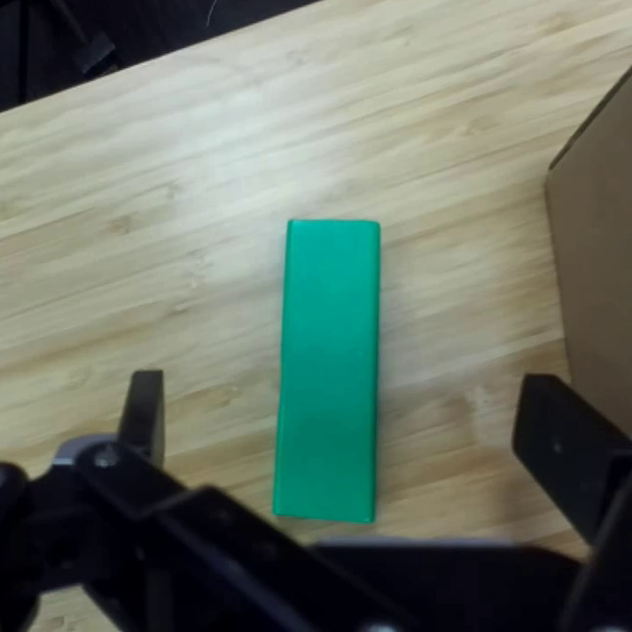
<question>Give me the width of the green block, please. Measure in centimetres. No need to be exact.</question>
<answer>About 3 cm</answer>
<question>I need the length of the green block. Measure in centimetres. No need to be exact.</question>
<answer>About 9 cm</answer>
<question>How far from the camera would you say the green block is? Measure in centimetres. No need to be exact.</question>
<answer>About 20 cm</answer>
